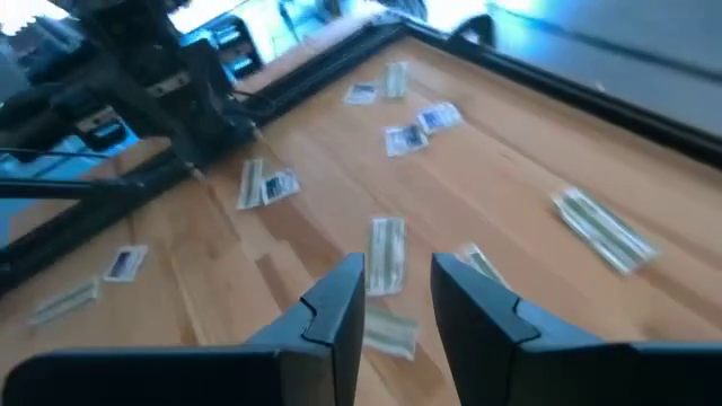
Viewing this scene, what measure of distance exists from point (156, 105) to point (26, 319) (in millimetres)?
340

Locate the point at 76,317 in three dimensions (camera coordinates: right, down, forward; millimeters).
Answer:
(-351, 137, 437)

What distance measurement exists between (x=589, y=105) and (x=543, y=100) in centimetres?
5.3

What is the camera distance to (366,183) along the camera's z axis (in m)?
0.448

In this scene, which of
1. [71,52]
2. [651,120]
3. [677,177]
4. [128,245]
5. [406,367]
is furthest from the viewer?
[71,52]

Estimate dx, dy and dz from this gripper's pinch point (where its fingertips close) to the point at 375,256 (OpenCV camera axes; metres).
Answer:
(-0.003, 0.036, 0.273)

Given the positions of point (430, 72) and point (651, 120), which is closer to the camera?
point (651, 120)

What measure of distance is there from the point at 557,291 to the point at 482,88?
29.7 centimetres

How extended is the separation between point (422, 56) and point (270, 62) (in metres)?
0.288

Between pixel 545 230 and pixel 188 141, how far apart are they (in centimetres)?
47.6

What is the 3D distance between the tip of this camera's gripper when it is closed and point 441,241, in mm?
271

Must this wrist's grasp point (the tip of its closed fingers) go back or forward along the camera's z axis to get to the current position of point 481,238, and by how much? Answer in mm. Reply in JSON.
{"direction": "forward", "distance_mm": 253}

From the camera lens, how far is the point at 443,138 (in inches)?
18.13

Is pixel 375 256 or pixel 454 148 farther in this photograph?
pixel 454 148

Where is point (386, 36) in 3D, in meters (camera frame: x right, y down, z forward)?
(0.032, -0.285, 0.625)

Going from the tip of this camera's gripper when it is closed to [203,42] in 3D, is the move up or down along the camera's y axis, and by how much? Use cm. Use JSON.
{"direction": "up", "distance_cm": 17.0}

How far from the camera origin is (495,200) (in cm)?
38.5

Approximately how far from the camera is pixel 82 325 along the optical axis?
0.427m

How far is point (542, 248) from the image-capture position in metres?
0.339

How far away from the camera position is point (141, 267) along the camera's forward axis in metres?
0.460

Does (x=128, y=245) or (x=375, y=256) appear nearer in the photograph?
(x=375, y=256)

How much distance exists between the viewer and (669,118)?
1.207ft

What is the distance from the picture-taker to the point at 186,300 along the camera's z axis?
411mm

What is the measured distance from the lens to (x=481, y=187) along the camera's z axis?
399mm

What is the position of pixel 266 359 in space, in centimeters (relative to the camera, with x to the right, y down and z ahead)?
(-1.0, 1.5, 3.5)

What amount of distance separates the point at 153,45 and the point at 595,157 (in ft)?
1.482

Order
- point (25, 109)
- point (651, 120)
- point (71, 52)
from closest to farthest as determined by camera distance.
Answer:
point (651, 120) < point (25, 109) < point (71, 52)
